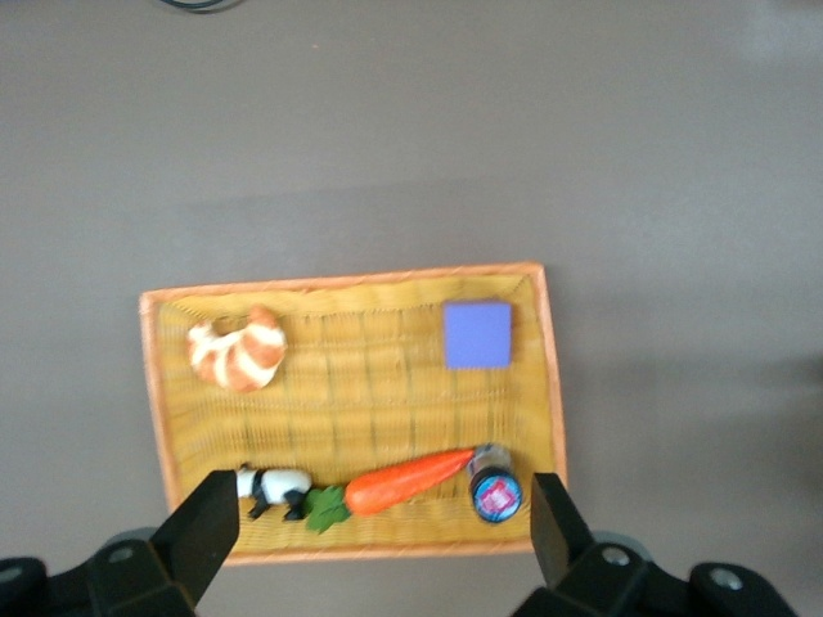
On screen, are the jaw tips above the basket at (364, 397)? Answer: No.
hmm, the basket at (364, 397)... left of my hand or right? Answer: Left.
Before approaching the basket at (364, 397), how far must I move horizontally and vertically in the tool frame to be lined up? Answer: Move the gripper 4.6 centimeters left and 6.3 centimeters down.
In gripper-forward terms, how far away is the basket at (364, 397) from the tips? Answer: Around 37.7 centimeters forward.
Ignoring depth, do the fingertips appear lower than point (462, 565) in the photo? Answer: No.
